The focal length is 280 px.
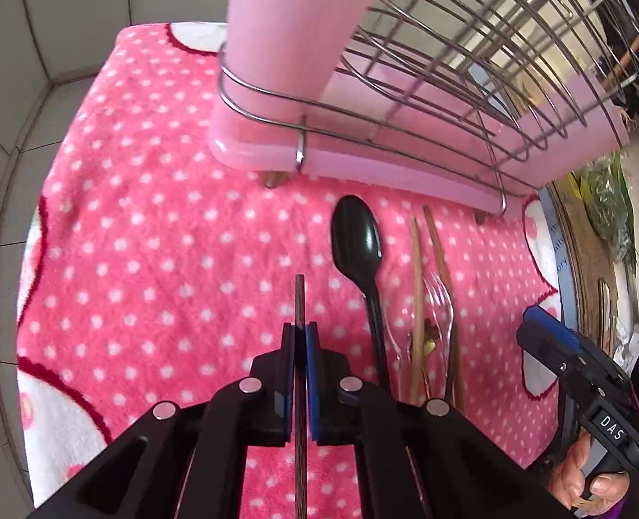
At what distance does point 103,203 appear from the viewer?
0.124 m

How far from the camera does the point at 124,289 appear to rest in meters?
0.118

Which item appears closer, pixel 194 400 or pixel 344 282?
pixel 194 400

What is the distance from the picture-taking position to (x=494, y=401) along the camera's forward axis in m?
0.186

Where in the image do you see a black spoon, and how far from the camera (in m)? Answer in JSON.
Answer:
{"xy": [357, 239], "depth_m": 0.162}

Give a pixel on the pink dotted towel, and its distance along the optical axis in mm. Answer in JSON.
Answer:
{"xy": [158, 244], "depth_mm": 132}

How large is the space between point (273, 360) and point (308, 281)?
68 mm

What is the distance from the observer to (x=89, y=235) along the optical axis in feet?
0.382

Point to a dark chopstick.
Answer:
[300, 298]

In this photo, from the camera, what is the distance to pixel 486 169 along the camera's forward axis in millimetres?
169

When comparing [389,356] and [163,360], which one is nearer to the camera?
[163,360]

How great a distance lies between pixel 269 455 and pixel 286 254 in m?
0.115

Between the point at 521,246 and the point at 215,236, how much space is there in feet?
0.982

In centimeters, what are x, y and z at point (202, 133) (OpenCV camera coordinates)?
(-7.5, -8.3, 15.6)

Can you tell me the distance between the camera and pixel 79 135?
0.118m

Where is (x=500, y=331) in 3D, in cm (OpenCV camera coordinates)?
(16.2, 6.3, 20.3)

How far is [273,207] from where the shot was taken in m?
0.162

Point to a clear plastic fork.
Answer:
[441,303]

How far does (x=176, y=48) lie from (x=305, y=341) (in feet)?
0.803

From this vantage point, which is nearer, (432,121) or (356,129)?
(356,129)

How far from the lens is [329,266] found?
164 millimetres
